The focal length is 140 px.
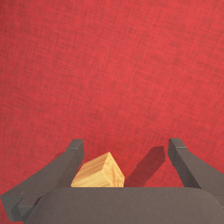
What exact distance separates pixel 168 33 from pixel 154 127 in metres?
0.080

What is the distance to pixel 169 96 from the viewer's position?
12.1 centimetres

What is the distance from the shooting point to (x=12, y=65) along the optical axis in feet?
0.463

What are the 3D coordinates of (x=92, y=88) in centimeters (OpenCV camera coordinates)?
(-1.8, -2.1, 13.2)

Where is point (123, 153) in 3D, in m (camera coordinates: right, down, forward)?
(0.011, 0.042, 0.139)

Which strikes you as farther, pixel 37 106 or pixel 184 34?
pixel 37 106

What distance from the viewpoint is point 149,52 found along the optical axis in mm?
117

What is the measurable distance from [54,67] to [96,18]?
0.057 m

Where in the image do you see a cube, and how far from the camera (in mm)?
(99, 174), 112 mm

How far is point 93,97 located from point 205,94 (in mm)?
98

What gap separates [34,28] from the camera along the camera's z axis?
13.0 cm

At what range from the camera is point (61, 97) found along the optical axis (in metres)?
0.139

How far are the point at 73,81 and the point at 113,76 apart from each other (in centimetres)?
3.8

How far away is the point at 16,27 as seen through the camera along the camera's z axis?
13.3cm

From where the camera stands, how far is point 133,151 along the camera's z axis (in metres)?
0.137

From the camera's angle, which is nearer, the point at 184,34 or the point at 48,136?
the point at 184,34

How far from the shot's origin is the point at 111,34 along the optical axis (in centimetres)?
12.0
